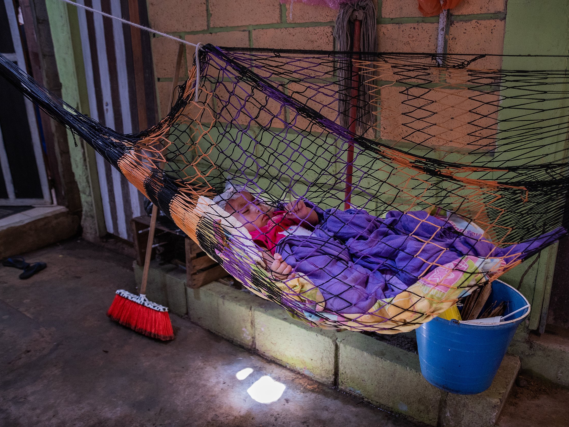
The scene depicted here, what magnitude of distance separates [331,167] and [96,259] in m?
1.93

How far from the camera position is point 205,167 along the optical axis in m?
2.43

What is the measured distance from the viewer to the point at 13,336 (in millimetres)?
2132

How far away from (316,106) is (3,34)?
97.2 inches

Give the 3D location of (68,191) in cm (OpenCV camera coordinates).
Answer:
(-161, -17, 330)

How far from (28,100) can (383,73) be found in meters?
2.69

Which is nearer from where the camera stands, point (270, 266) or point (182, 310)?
point (270, 266)

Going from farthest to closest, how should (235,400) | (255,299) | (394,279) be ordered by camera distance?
1. (255,299)
2. (235,400)
3. (394,279)

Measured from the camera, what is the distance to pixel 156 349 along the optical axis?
202 cm

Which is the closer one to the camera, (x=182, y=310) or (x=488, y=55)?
(x=488, y=55)

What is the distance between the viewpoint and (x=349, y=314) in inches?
42.9

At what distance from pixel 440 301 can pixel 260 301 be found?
1126 mm

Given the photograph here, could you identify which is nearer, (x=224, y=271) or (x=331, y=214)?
(x=331, y=214)

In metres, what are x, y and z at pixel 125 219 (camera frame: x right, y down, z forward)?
(-1.11, 0.04, 3.08)

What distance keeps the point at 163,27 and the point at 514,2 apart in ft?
5.73

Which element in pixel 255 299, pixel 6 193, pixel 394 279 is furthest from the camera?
pixel 6 193

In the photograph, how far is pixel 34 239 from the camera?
3146 millimetres

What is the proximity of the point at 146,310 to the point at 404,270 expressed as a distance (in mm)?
1379

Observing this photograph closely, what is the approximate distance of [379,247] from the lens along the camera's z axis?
1.31 meters

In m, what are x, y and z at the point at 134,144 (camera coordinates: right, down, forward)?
(-0.51, -0.24, 1.50)

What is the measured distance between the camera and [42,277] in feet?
9.00

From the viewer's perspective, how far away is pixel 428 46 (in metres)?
1.57

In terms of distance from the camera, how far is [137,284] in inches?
97.3
